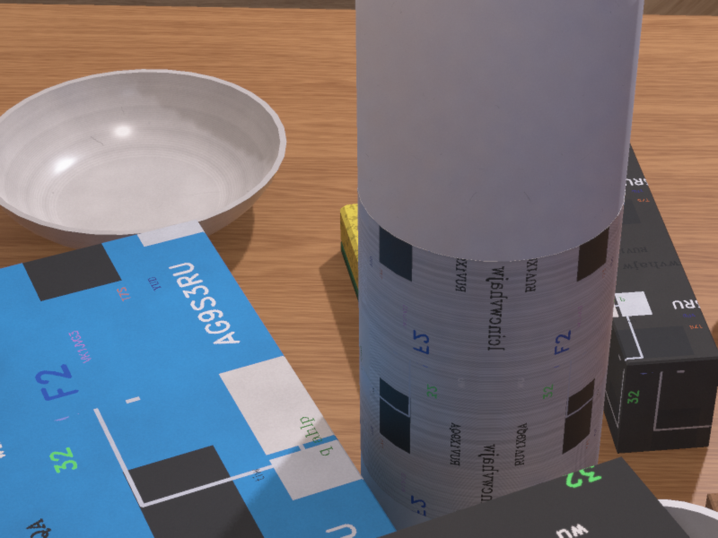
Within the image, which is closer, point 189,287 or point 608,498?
point 608,498

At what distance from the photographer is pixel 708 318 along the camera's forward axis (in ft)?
2.474

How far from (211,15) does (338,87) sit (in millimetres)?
111

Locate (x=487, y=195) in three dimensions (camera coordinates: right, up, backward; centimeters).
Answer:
(3.9, 2.2, -51.3)

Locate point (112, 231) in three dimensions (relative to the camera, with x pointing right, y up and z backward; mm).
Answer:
(-108, 16, -751)

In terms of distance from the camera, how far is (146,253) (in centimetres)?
68.7

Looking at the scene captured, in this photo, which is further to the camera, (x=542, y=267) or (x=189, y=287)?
(x=189, y=287)

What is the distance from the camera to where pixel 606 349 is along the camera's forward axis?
1.912 ft

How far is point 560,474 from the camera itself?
0.592 metres

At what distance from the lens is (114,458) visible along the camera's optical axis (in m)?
0.590

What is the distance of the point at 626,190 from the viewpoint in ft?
2.466

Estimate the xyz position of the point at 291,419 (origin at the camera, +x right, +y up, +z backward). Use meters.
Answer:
(-0.024, -0.053, -0.606)

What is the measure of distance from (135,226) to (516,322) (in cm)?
31.1

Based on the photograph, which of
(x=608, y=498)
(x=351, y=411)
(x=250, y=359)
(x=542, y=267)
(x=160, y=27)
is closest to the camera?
(x=608, y=498)

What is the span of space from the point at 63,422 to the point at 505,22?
228mm

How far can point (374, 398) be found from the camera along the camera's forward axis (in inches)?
23.27

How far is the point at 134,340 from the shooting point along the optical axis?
0.642 m

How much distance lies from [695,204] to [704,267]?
5.1cm

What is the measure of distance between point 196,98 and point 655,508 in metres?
0.494

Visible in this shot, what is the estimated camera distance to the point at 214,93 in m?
0.857

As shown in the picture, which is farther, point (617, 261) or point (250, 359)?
point (250, 359)

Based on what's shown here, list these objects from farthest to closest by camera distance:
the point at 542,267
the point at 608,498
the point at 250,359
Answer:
the point at 250,359 → the point at 542,267 → the point at 608,498

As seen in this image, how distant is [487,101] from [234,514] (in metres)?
0.169
